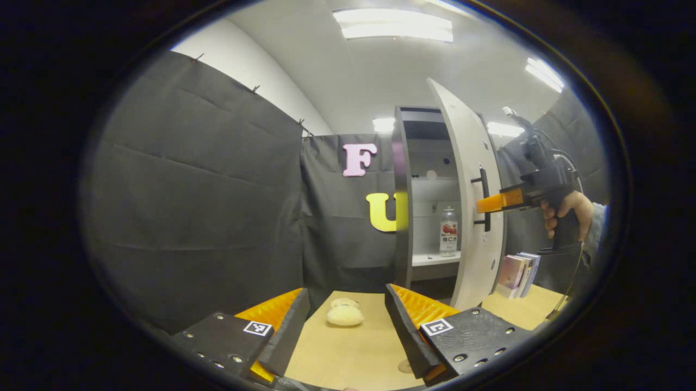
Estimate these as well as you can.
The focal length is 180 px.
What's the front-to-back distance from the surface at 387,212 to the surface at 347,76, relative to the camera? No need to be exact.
0.9 meters.
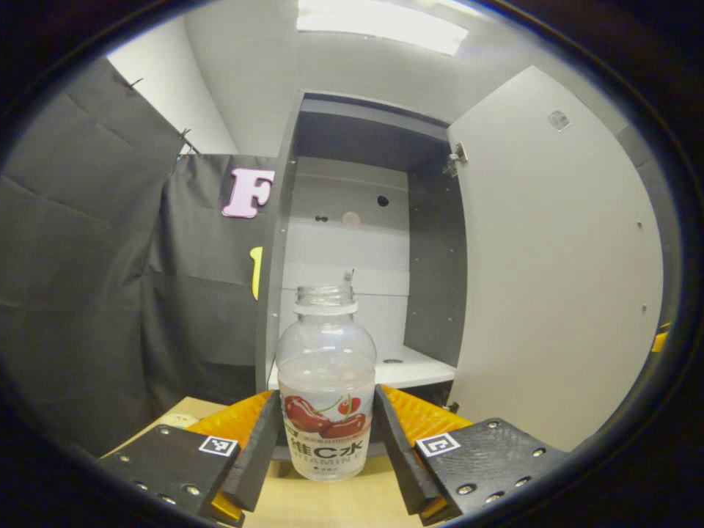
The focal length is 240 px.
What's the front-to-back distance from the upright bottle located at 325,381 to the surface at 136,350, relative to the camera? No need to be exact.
0.5 meters.
